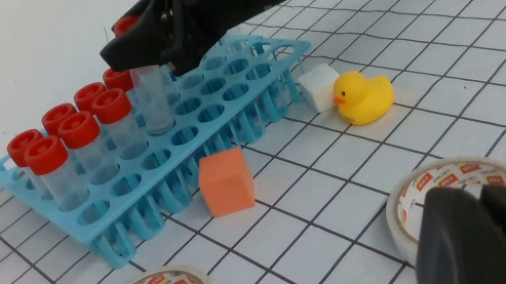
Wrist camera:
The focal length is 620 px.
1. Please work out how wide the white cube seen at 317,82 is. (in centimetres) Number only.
3.4
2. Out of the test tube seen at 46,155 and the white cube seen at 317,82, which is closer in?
test tube
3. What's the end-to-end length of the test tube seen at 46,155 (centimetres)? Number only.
6.1
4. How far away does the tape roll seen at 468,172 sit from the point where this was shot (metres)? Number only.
0.417
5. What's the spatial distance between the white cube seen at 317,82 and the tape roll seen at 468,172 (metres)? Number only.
0.171
